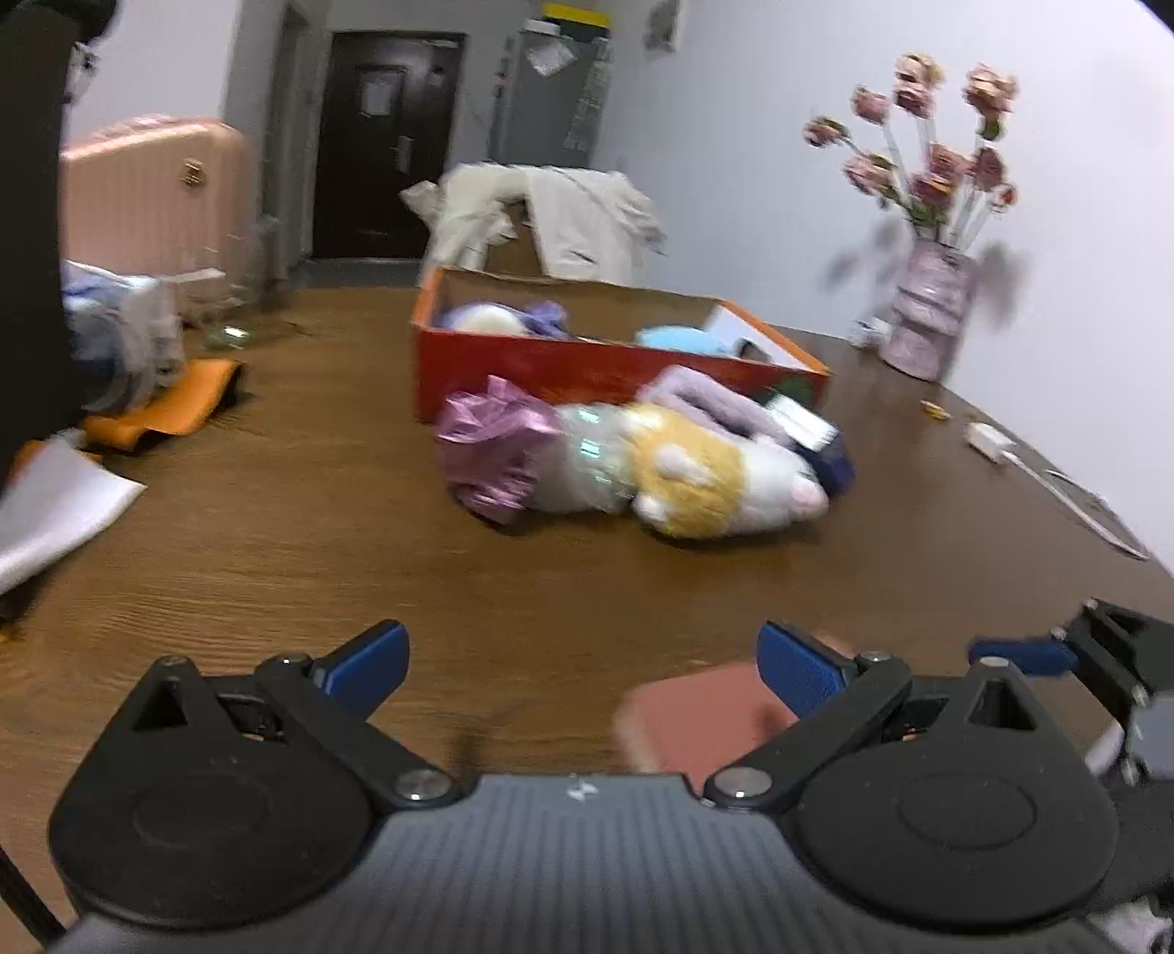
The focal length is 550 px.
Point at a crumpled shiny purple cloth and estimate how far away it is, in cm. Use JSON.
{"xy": [496, 448], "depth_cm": 26.2}
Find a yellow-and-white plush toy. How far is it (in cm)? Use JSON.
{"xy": [705, 478], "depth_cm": 27.9}
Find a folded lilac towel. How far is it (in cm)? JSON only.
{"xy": [712, 401], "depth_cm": 34.8}
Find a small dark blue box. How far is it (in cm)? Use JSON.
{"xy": [826, 448], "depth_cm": 34.1}
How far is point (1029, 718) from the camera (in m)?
0.064
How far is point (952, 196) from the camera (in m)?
0.604
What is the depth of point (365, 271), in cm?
376.2
